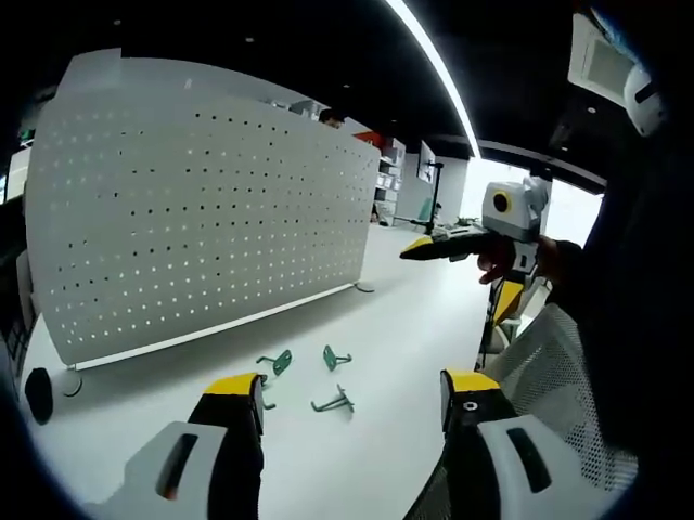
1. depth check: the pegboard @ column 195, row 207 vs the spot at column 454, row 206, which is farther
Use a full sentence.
Of the pair the pegboard @ column 195, row 207 and the spot at column 454, row 206, the one farther out is the spot at column 454, row 206.
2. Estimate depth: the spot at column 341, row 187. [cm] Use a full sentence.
The spot at column 341, row 187 has a depth from the camera of 46.9 cm.
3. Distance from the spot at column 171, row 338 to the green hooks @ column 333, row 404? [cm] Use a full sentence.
The vector from the green hooks @ column 333, row 404 to the spot at column 171, row 338 has a length of 26.1 cm.
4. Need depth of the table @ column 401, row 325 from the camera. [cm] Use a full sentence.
From where the picture was taken, the table @ column 401, row 325 is about 45.4 cm away.
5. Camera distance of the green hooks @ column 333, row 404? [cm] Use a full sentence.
From where the picture was taken, the green hooks @ column 333, row 404 is about 24.6 cm away.
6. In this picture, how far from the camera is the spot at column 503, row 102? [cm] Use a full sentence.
The camera is separated from the spot at column 503, row 102 by 217.8 cm.
